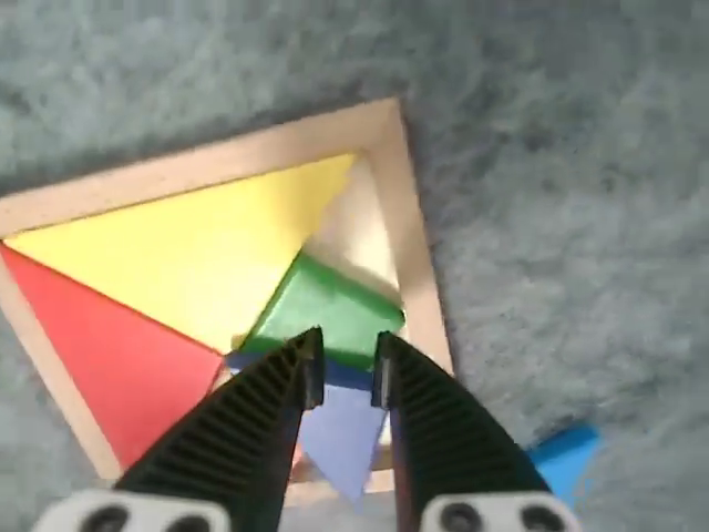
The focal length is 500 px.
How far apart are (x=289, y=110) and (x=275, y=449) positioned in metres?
0.080

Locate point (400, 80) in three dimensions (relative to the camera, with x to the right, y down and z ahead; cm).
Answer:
(1.3, -4.3, 12.2)

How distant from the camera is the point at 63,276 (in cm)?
13.9

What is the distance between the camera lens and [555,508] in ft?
0.239

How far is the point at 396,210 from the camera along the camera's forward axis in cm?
12.7

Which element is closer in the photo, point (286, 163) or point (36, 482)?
point (286, 163)

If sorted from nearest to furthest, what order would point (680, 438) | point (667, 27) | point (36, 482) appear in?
point (667, 27) → point (680, 438) → point (36, 482)

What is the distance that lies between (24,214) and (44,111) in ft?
0.090

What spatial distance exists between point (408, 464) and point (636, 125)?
0.322ft

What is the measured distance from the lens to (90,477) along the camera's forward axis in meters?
0.185

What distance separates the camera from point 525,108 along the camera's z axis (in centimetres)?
12.3

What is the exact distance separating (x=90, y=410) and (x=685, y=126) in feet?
0.613

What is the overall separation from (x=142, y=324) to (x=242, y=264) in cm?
3.5

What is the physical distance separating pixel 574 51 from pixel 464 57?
25 millimetres

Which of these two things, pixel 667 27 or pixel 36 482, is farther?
pixel 36 482

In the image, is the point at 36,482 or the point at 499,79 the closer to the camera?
the point at 499,79

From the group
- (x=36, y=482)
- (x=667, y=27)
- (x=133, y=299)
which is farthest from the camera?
(x=36, y=482)

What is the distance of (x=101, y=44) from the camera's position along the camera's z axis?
4.83 inches

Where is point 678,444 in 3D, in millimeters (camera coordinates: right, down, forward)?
(106, 60, 162)

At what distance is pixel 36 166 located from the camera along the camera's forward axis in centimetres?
13.7

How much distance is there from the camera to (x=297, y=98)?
0.125m

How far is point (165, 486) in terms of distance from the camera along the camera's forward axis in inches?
3.06

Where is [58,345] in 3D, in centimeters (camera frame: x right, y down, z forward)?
(-8.6, 2.5, 15.0)
